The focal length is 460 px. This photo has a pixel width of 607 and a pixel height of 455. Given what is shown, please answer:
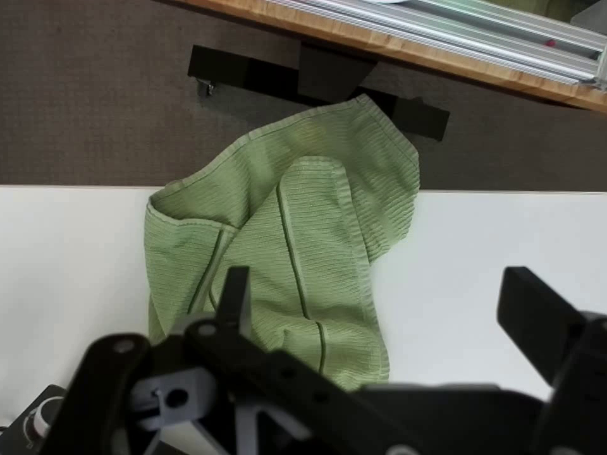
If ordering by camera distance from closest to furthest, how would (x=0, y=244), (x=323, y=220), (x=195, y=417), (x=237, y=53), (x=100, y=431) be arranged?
1. (x=100, y=431)
2. (x=195, y=417)
3. (x=323, y=220)
4. (x=0, y=244)
5. (x=237, y=53)

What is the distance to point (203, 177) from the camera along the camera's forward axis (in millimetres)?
460

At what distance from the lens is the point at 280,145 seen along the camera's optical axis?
1.533 ft

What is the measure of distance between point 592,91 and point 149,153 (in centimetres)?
107.2

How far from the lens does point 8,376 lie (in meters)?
0.503

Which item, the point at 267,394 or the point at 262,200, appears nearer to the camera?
the point at 267,394

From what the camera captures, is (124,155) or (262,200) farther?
(124,155)

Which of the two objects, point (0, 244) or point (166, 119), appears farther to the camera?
point (166, 119)

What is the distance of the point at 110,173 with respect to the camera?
4.176 ft

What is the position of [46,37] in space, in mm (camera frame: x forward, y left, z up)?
(1221, 686, 508)

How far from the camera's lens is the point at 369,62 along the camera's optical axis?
0.594 metres

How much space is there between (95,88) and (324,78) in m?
0.771

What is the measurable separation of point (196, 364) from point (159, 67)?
1.267 m

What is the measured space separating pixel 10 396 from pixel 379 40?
0.546 metres

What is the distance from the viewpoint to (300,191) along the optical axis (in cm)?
44.0

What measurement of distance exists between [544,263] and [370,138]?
22.0cm

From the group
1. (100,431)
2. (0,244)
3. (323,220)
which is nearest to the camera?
(100,431)

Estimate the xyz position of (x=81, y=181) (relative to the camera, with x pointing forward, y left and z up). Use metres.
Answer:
(1.275, 0.618, 0.128)

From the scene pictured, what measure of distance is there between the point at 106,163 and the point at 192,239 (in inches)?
37.00

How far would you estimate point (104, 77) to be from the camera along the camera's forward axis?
1.237 m

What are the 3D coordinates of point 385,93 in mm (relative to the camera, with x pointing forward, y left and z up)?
(1132, -197, 326)

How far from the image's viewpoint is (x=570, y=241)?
48.2cm

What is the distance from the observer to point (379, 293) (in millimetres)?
489
